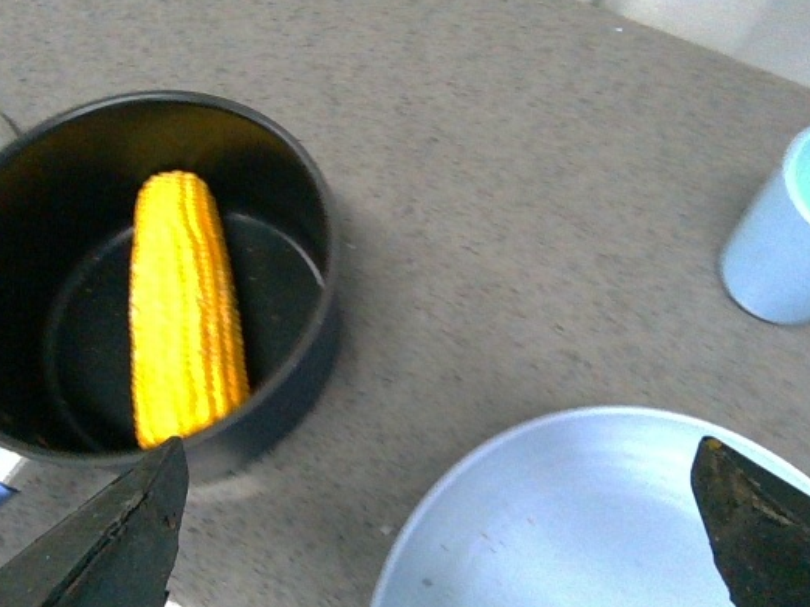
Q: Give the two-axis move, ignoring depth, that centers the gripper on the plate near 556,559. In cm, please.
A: right by 7.1cm, down by 15.9cm
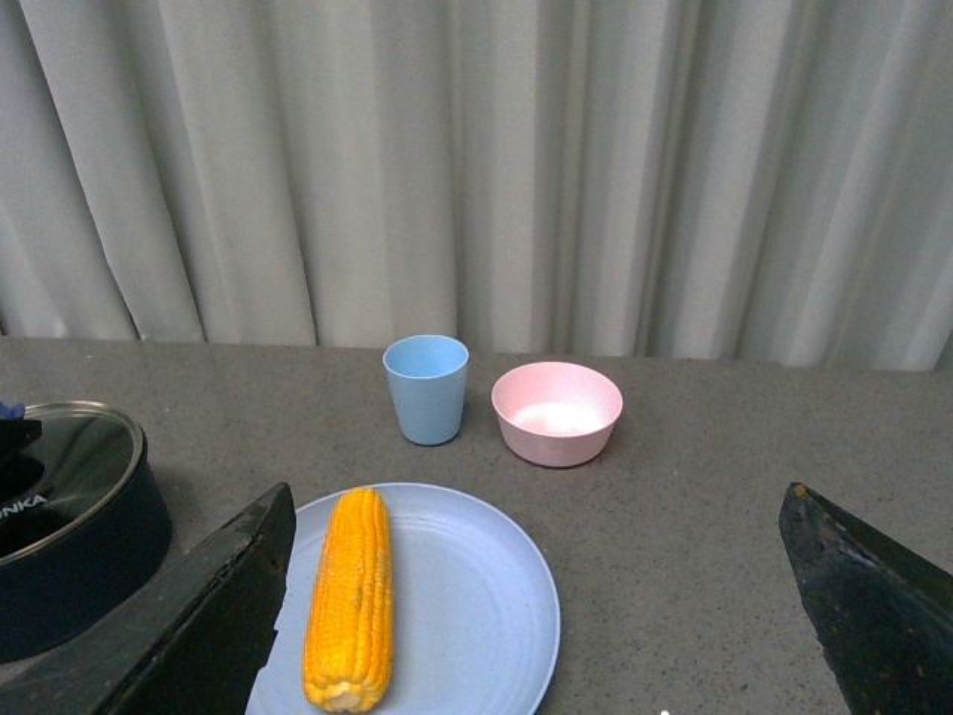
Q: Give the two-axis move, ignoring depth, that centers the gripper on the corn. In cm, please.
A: left by 8.1cm, down by 23.2cm
